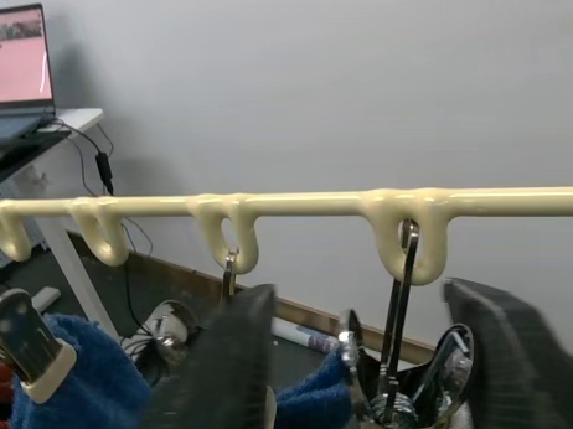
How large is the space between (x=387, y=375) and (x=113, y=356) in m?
0.146

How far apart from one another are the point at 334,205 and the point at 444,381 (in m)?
0.042

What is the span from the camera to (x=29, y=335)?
0.521 feet

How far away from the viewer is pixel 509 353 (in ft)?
0.232

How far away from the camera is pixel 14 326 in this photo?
6.09 inches

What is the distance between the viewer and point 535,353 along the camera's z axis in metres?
0.068

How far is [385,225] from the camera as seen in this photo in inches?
3.84

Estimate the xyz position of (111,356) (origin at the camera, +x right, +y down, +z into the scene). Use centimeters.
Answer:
(-7.2, 5.8, 20.0)

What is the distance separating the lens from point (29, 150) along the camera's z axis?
952 mm

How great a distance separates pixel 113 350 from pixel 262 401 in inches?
5.88

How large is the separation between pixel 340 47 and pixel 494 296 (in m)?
0.777

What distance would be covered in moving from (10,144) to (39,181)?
0.313 feet

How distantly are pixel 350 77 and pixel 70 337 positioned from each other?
2.358ft

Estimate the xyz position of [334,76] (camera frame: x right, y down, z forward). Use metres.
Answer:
(0.081, -0.235, 0.836)

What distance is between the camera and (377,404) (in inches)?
3.42

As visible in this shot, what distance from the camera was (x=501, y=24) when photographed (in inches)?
26.07

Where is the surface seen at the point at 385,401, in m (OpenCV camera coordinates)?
(0.018, 0.035, 0.087)

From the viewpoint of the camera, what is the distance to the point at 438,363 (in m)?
0.086
